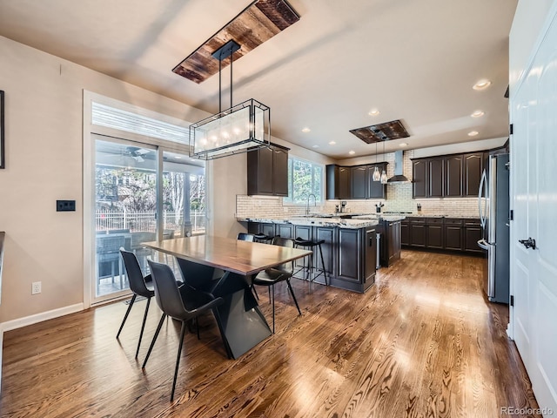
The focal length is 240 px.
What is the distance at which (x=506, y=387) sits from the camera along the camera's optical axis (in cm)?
159

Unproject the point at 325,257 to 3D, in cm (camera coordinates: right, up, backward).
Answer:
(71, -74, -374)

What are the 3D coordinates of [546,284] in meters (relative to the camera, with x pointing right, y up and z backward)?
(1.45, -0.41, -1.32)

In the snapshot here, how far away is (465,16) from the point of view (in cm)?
200

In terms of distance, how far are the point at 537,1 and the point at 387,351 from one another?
254cm

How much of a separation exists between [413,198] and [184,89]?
6.12 meters

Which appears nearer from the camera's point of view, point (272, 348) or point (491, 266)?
point (272, 348)

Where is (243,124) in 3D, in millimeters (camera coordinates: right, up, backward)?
(-323, 769, -2238)

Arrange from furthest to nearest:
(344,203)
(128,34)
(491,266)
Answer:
(344,203) > (491,266) > (128,34)

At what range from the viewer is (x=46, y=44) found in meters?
2.38

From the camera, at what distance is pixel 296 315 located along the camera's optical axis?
2633mm

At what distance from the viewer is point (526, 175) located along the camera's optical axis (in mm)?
1678

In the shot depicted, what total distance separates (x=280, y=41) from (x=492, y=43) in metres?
2.00

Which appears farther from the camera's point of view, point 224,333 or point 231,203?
point 231,203

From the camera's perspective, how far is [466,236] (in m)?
5.54

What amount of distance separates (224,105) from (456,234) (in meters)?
5.73

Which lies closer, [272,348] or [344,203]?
[272,348]

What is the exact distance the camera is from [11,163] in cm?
233

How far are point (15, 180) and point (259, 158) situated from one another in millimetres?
3232

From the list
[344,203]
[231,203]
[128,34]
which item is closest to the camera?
[128,34]

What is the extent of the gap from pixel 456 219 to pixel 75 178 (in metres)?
7.05

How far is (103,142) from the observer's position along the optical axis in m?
2.97

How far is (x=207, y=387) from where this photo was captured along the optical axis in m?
1.61
